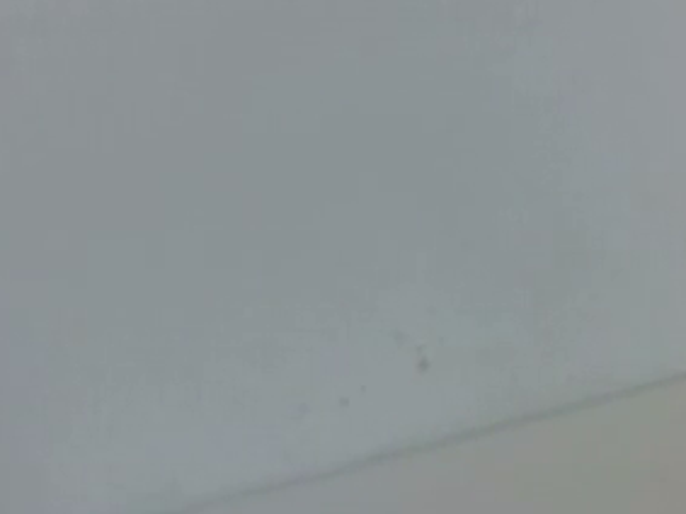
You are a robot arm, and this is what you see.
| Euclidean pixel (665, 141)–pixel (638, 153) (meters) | 0.013 |
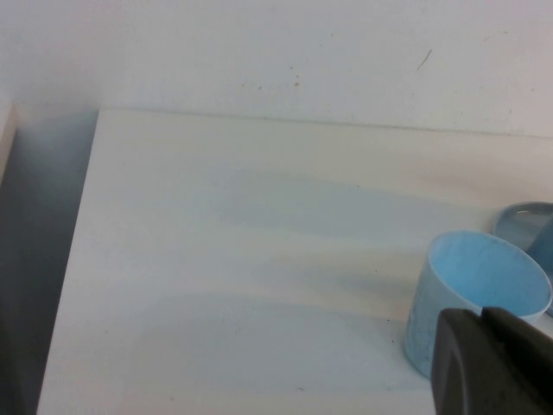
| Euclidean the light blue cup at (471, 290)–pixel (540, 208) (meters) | 0.249 |
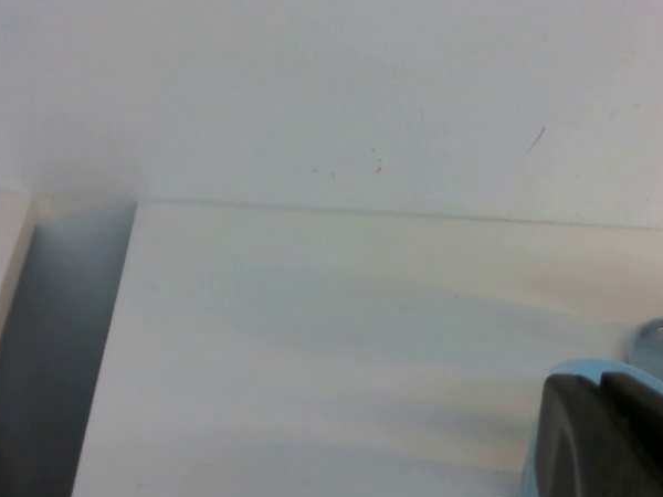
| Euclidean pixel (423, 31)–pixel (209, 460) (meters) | 0.354 |
